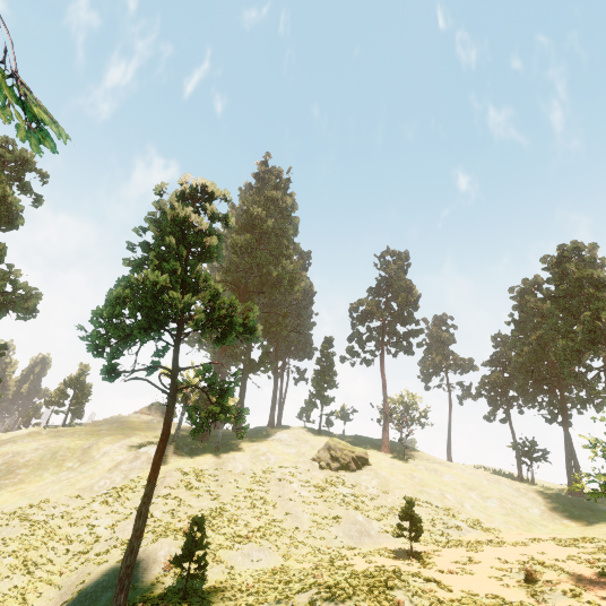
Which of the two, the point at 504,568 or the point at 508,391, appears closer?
the point at 504,568

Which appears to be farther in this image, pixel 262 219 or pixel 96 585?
pixel 262 219

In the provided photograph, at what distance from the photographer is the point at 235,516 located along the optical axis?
27.0 meters

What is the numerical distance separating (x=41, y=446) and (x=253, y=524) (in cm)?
3237

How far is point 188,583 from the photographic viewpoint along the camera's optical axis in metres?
18.7

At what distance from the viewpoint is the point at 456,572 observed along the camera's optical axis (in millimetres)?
18785

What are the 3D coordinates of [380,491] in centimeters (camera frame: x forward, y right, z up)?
(3468, 751, -1843)

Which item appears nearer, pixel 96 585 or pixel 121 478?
pixel 96 585

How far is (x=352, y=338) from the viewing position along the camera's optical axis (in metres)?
58.3

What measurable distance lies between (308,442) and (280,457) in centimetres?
675

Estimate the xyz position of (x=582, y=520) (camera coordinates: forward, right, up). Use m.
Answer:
(33.70, 26.16, -20.45)

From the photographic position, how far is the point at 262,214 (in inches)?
2112

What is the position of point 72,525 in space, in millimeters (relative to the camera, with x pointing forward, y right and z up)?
(26223, -17570, -16946)

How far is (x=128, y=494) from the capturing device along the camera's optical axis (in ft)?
99.4

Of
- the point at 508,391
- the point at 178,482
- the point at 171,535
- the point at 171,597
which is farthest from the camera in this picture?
the point at 508,391

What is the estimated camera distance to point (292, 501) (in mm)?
29811

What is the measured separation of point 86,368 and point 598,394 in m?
77.2

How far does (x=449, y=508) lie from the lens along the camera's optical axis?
108 feet

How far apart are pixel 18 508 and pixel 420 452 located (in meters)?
48.3

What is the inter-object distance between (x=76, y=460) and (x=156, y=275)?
3573cm

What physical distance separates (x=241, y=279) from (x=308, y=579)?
47.3 metres

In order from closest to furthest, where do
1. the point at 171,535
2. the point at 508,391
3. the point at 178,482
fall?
the point at 171,535 < the point at 178,482 < the point at 508,391

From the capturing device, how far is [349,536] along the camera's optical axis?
87.1 ft
